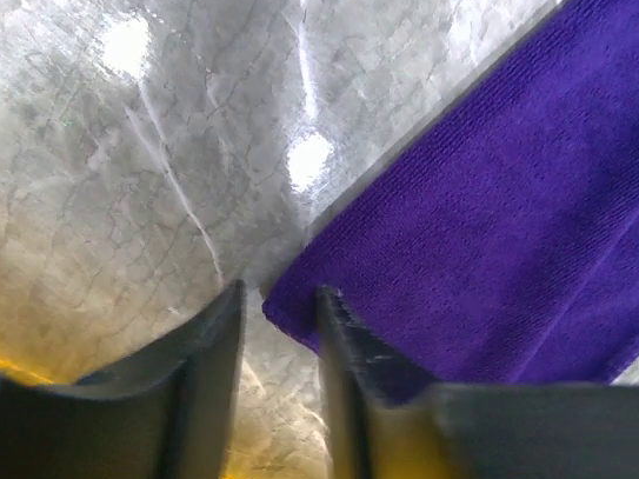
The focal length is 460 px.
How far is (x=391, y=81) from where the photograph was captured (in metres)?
0.13

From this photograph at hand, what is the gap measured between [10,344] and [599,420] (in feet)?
0.53

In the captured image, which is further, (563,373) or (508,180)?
(563,373)

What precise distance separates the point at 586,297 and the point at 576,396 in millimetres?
168

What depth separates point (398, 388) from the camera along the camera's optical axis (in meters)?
0.07

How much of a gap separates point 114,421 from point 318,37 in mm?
106

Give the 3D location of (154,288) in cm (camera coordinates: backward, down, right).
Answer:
(-14.3, 1.6, -5.2)

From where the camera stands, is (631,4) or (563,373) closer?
(631,4)

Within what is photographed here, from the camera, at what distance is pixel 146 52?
0.11 meters

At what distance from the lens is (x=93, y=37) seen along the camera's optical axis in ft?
0.36

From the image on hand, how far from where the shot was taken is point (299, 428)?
18.6cm

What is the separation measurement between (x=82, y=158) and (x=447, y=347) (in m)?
0.14

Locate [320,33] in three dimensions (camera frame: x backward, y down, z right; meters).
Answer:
(-0.122, -0.055, 0.000)

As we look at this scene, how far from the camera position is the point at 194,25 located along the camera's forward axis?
0.375 ft

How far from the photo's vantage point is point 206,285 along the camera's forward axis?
5.79 inches

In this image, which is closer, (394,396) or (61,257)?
(394,396)

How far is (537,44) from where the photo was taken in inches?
5.28

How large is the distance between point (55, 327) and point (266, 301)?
0.07 metres

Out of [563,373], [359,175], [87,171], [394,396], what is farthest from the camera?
[563,373]

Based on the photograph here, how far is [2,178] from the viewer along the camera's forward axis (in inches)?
4.67

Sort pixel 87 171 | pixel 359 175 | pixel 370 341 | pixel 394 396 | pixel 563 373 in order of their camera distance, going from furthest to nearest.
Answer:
1. pixel 563 373
2. pixel 359 175
3. pixel 87 171
4. pixel 370 341
5. pixel 394 396

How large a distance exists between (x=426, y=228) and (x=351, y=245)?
25 mm

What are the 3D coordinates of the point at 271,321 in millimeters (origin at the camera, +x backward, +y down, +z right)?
(-157, 28, -17)
